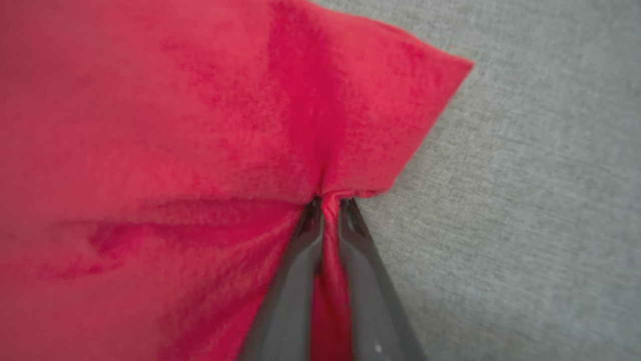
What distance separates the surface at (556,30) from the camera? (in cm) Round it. 8 cm
